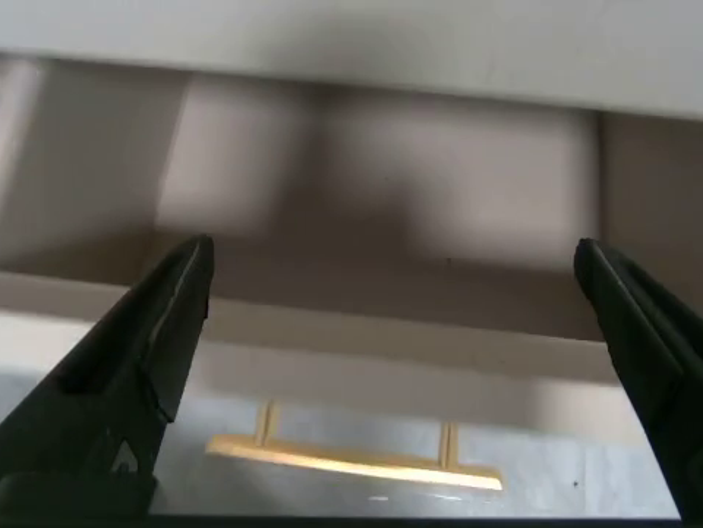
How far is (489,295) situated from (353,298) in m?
0.101

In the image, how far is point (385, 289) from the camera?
0.360m

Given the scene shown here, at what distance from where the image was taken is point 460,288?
35.6 cm

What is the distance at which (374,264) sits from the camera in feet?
1.194

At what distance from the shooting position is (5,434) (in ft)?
0.260

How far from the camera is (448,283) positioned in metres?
0.357

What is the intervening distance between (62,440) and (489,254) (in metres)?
0.323

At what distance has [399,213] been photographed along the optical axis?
37.0cm

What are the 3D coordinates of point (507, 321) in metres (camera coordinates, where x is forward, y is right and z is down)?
(0.348, 0.114, 0.042)

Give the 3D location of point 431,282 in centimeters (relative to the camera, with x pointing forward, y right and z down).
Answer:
(35.8, 6.0, 1.4)

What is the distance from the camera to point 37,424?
81 millimetres

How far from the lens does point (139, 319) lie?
10.2 cm
